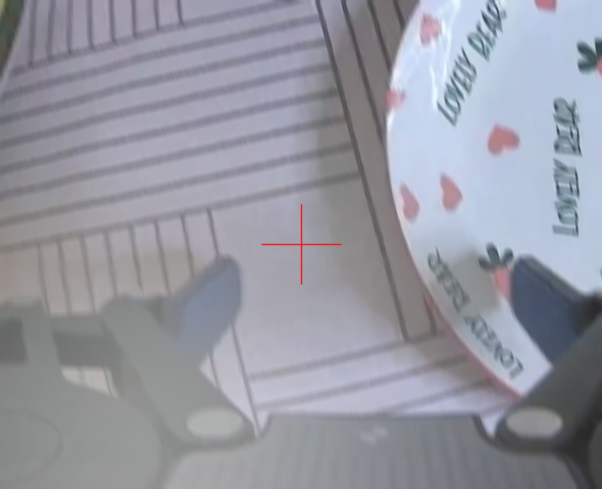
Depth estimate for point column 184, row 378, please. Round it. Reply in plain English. Approximately 8 cm.
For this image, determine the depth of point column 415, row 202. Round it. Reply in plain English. It's 17 cm away.
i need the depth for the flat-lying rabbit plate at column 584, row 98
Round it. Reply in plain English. 19 cm.
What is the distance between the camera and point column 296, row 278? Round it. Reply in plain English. Looks like 20 cm.
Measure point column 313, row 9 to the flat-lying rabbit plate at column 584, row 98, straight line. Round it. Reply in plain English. Close to 12 cm.
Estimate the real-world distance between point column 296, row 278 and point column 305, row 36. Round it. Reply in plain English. Roughly 10 cm in a straight line.
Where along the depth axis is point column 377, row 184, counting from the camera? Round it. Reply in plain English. 20 cm from the camera.
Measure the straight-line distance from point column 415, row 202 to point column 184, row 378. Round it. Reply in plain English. Just about 11 cm.
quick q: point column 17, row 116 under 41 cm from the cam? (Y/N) Y.
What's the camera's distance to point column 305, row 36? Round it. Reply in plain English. 21 cm from the camera.
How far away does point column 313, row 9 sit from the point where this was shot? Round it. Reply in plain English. It's roughly 21 cm from the lens.
